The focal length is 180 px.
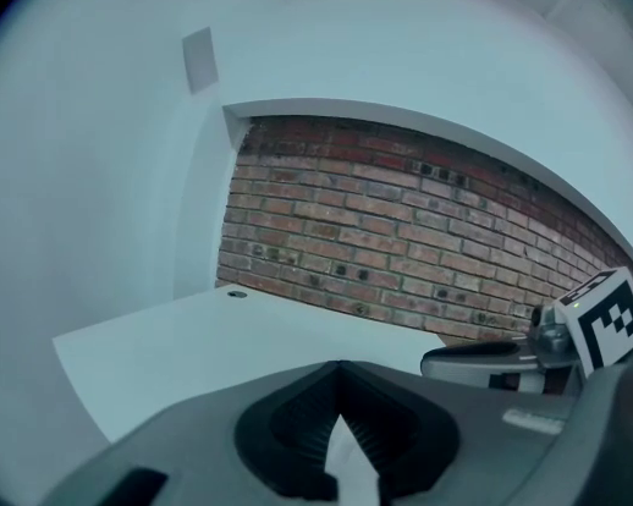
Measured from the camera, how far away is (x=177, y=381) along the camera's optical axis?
18.8 centimetres

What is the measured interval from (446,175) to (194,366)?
0.824 metres

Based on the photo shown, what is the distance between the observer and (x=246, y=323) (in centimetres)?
40.7

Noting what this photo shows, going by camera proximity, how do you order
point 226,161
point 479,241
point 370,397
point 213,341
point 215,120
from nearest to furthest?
point 370,397
point 213,341
point 479,241
point 215,120
point 226,161

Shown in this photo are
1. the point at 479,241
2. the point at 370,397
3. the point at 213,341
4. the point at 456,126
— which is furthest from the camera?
the point at 479,241

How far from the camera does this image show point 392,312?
22.11 inches

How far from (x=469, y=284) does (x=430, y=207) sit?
0.977 feet

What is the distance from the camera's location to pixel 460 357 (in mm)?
117

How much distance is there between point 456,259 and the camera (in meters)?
0.517

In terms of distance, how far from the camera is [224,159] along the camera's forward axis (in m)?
0.636

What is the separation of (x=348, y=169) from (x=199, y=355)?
2.112ft

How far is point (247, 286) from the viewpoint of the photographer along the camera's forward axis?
66.8cm

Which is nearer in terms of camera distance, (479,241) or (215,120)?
(479,241)

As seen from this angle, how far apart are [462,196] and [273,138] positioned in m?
0.711

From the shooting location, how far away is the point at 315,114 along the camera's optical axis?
0.564 meters

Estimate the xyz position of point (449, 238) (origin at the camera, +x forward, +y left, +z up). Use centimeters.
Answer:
(52.5, -43.5, 5.6)

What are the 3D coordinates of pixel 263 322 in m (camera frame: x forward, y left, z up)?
(0.432, 0.135, -0.170)

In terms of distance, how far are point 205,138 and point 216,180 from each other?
150 mm

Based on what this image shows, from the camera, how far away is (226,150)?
63.6cm

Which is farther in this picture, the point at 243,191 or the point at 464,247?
the point at 243,191

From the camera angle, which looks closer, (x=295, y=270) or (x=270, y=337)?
(x=270, y=337)

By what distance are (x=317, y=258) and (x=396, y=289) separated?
284 mm

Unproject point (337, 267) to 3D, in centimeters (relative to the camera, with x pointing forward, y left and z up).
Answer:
(60.3, -7.0, -4.6)
